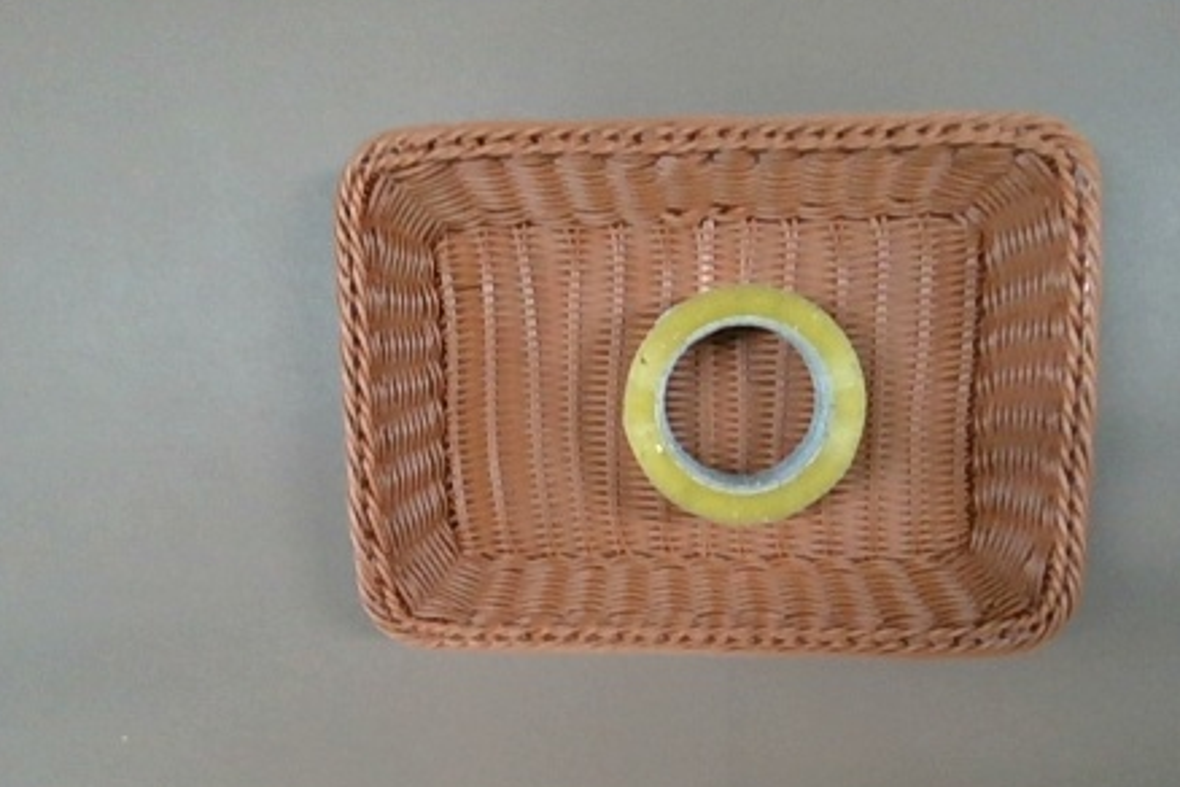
the tape @ 720,494 width, estimated	11 cm.
the brown basket @ 515,257 width (real)	25 cm.
estimated depth of the tape @ 720,494	51 cm.
the brown basket @ 515,257 overall length	34 cm.
